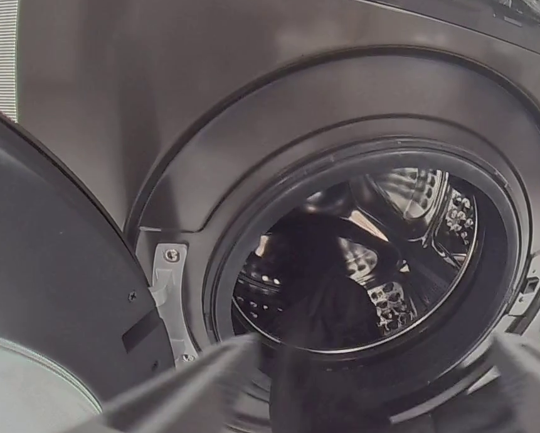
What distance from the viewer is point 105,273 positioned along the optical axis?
0.177m

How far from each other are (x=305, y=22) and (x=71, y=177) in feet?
0.506

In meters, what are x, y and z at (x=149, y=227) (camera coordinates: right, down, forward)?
(-0.088, 0.009, 0.241)

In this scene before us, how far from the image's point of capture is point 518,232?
263 mm

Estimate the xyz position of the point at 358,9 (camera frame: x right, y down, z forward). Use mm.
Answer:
(48, -125, 168)

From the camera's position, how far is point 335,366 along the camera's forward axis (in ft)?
1.346

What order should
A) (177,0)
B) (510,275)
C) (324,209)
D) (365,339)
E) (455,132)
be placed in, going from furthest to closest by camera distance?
1. (324,209)
2. (365,339)
3. (510,275)
4. (455,132)
5. (177,0)

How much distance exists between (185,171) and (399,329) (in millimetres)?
365

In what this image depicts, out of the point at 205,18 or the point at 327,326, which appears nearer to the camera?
the point at 205,18

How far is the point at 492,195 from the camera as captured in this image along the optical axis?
23.8 cm

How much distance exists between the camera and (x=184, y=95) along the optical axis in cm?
19.4

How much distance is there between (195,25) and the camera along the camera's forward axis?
0.571 feet

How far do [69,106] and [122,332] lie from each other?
0.460ft

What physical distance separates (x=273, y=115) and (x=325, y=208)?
0.377 m

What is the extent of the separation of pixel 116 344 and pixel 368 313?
389mm

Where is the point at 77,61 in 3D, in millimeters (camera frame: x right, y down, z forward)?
(-124, -88, 182)

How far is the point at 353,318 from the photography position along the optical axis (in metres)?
0.478

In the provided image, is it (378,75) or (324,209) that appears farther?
(324,209)

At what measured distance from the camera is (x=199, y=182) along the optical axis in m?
0.228

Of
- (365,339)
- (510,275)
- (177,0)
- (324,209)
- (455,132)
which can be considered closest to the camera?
(177,0)

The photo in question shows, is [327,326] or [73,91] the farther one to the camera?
[327,326]

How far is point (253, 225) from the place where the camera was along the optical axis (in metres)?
0.240

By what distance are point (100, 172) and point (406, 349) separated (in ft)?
1.310
